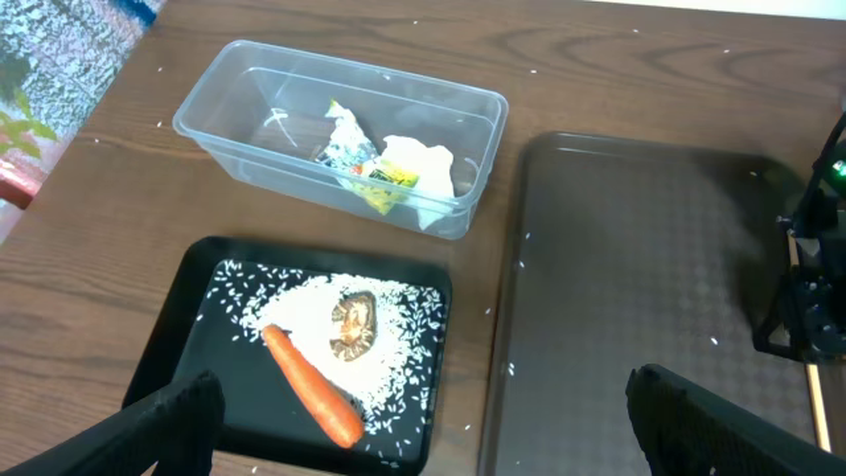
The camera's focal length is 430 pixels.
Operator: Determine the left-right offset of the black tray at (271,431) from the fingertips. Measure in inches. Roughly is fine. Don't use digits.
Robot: Left five inches
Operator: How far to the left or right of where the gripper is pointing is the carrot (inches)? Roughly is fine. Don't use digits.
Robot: Left three inches
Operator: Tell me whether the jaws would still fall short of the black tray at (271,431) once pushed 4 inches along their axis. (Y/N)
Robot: Y
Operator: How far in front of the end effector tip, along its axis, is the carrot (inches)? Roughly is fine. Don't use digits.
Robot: Eight inches
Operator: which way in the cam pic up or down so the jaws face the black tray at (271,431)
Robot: Down
